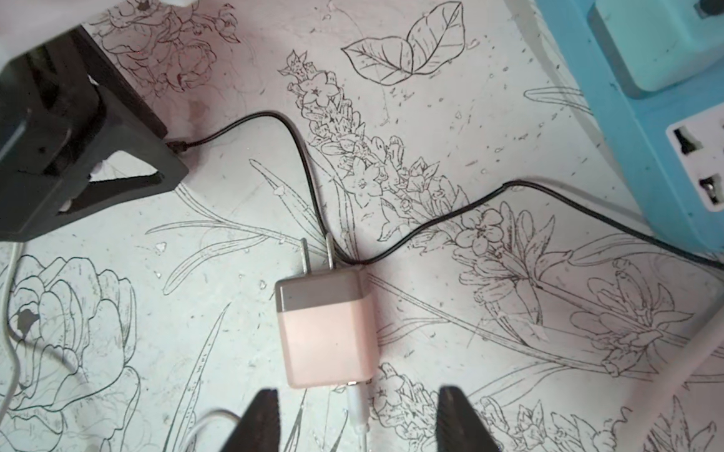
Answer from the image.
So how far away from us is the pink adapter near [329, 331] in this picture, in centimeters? Estimated at 18.9 centimeters.
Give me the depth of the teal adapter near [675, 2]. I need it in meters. Roughly 0.122 meters.
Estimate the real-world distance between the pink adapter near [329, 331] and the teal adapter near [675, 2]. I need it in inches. Close to 6.5 inches.
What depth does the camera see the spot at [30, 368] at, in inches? Maybe 9.8 inches.
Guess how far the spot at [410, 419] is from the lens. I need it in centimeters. It's 20.8 centimeters away.
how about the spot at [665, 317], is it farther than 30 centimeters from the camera no
